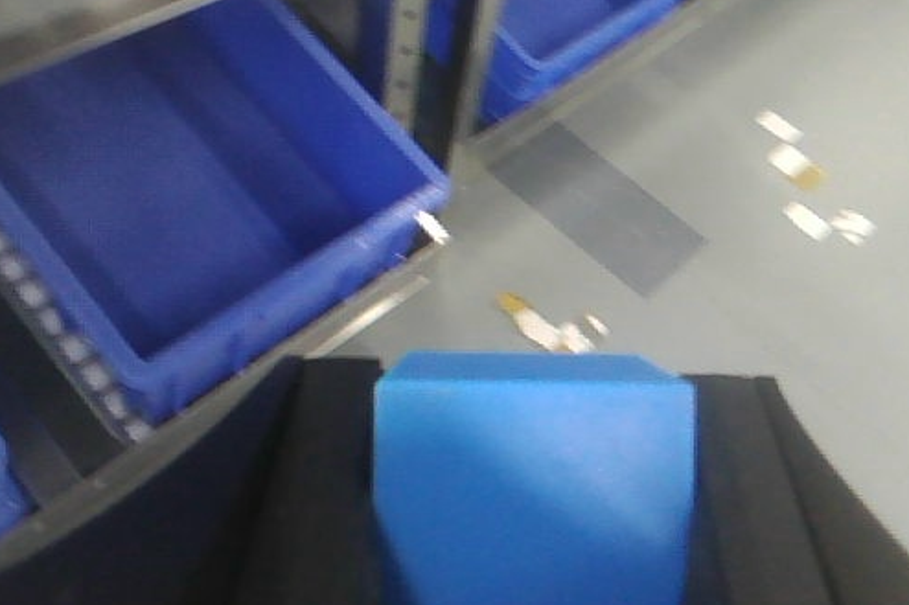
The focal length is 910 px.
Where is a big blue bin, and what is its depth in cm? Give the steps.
Position in the image: (199, 184)
Opposite edges: (46, 284), (331, 55)
Size in pixels = √((331 - 46)² + (284 - 55)²) = 366 px
True size ≈ 37.4 cm
Depth = focal length · true size / size in pixels = 910 · 37.4 / 366 = 93.0 cm
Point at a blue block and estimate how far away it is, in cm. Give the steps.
Position in the image: (534, 475)
Opposite edges: (383, 531), (687, 531)
Size in pixels = 687 - 383 = 304 px
True size ≈ 3.3 cm
Depth = focal length · true size / size in pixels = 910 · 3.3 / 304 = 9.9 cm
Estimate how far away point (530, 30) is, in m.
1.466
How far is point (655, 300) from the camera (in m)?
1.324
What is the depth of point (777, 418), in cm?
10.3
